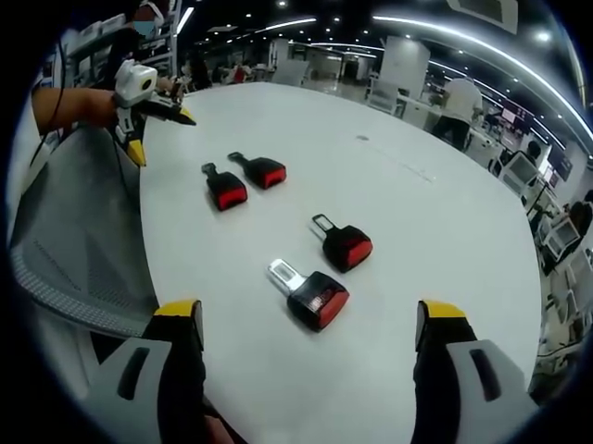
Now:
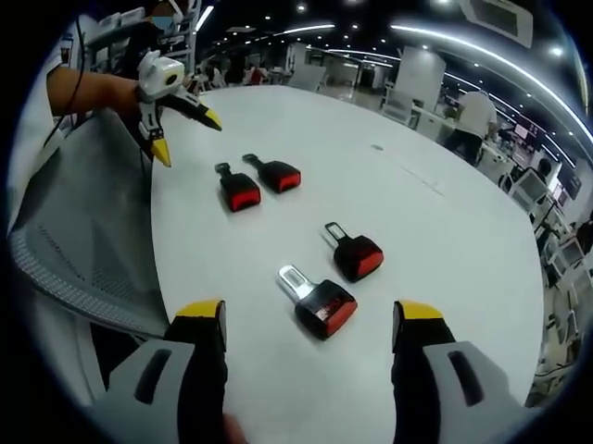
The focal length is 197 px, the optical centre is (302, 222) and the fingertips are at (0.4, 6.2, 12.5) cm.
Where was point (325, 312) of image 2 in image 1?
[317, 303]
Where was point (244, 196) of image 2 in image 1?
[230, 194]
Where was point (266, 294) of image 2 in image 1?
[256, 289]
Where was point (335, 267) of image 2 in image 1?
[325, 259]
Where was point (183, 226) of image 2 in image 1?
[173, 228]
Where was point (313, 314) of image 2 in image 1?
[305, 307]
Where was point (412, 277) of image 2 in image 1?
[404, 264]
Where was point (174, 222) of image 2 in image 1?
[163, 225]
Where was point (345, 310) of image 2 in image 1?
[336, 300]
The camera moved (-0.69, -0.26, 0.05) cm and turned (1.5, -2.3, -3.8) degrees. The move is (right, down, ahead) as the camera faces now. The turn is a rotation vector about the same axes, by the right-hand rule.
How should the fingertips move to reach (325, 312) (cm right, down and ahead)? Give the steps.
Same point in image 1: (317, 303)
Lens distortion: small
Without the rotation = (317, 303) rotated by (-1.5, 2.3, 3.8) degrees = (320, 310)
Parallax in x = 320 - 325 = -5 px, too small to triangulate
Depth by eye ≈ 17.7 cm
Right of the camera ≈ 2.3 cm
Down from the camera ≈ 8.8 cm
From the fingertips = (right, down, depth) - fingertips = (2.3, 8.8, 17.7) - (0.4, 6.2, 12.5) = (1.9, 2.6, 5.2) cm
Between the fingers? no
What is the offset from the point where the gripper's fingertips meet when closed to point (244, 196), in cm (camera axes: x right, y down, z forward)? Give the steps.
Same point in image 1: (230, 194)
Lens distortion: small
Without the rotation = (230, 194) rotated by (-1.5, 2.3, 3.8) degrees = (241, 195)
Parallax in x = 241 - 244 = -3 px, too small to triangulate
Depth by eye ≈ 29.0 cm
Right of the camera ≈ -8.8 cm
Down from the camera ≈ -3.9 cm
From the fingertips = (right, down, depth) - fingertips = (-8.8, -3.9, 29.0) - (0.4, 6.2, 12.5) = (-9.2, -10.1, 16.5) cm
Between the fingers? no
